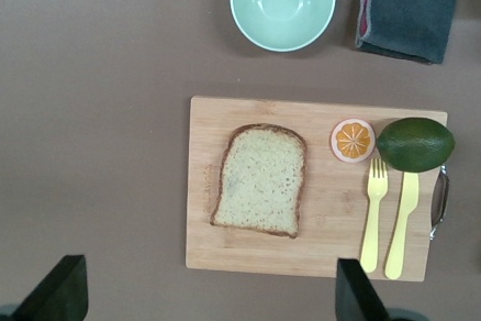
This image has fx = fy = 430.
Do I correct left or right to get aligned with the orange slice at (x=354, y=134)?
Right
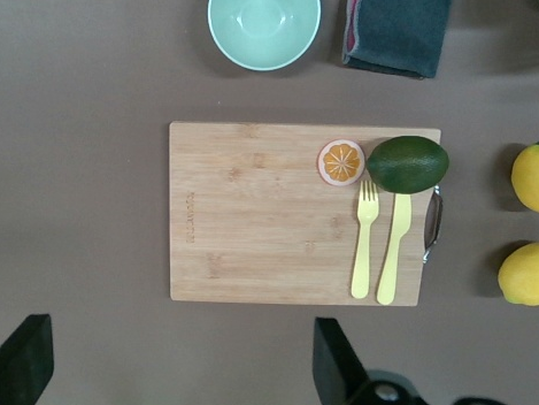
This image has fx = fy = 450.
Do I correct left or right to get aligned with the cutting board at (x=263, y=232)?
Right
